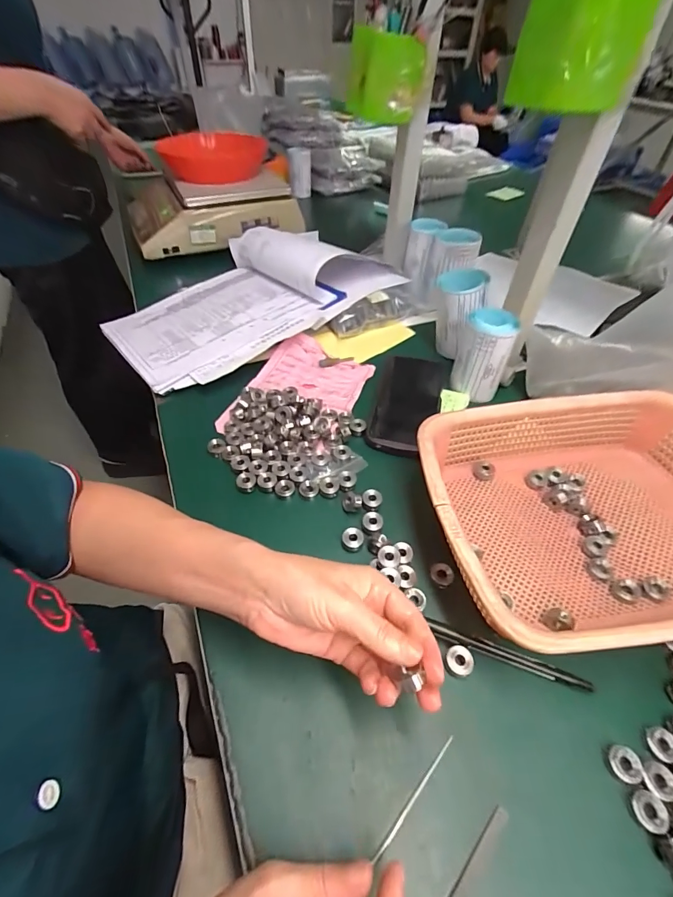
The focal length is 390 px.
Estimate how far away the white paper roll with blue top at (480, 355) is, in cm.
47.8
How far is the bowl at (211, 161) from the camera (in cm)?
78.9
